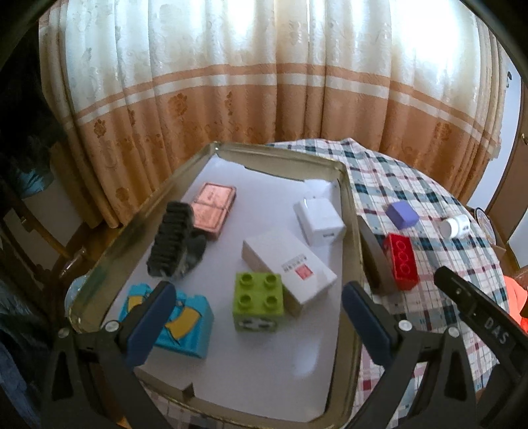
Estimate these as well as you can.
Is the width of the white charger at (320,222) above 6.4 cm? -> no
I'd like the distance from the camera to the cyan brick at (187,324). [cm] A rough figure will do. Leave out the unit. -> 11
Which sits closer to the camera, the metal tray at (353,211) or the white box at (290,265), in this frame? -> white box
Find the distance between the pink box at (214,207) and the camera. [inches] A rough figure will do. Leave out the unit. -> 8
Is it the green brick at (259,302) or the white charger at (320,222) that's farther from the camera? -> white charger
